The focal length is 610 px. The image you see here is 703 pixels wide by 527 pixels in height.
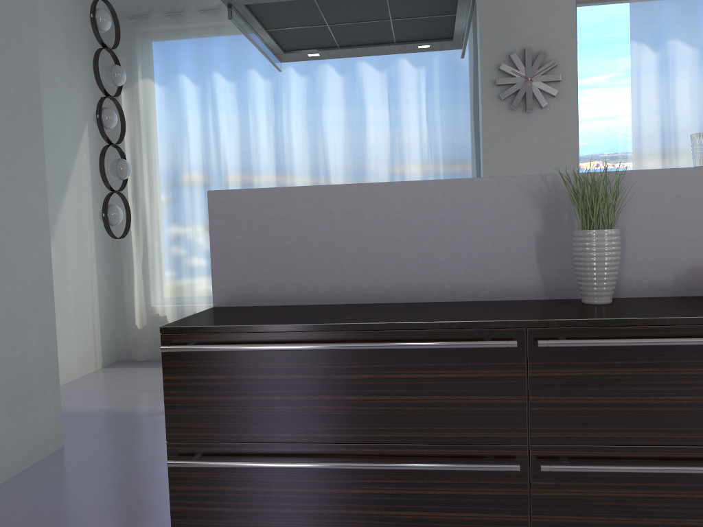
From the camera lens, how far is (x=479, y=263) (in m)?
2.21

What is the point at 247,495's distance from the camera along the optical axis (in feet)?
6.14

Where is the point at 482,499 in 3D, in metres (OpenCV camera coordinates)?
(0.38, 0.69, 1.78)

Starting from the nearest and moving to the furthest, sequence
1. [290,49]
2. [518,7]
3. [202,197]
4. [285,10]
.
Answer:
[285,10], [290,49], [518,7], [202,197]

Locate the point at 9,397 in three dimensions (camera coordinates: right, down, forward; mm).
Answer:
(-1651, 649, 2943)

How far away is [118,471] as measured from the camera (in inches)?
117

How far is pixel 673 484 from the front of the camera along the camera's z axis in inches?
67.3

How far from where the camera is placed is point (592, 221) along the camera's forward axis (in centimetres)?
199

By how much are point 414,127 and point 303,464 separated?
3.79 m

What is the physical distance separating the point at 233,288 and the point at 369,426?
0.82m

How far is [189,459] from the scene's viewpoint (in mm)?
1890

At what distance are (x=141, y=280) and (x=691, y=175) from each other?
15.0ft

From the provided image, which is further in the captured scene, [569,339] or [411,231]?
[411,231]

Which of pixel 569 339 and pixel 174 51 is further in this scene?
pixel 174 51

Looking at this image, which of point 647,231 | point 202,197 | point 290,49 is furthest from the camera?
point 202,197

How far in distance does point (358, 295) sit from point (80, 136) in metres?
3.88

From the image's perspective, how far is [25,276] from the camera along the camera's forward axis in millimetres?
3085

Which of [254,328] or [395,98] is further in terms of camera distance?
[395,98]

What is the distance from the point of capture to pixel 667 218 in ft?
6.94

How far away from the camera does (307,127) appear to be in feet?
17.0

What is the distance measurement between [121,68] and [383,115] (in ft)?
6.76

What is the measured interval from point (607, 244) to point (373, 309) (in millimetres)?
790

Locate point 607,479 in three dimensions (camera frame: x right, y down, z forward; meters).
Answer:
(0.73, 0.62, 1.73)
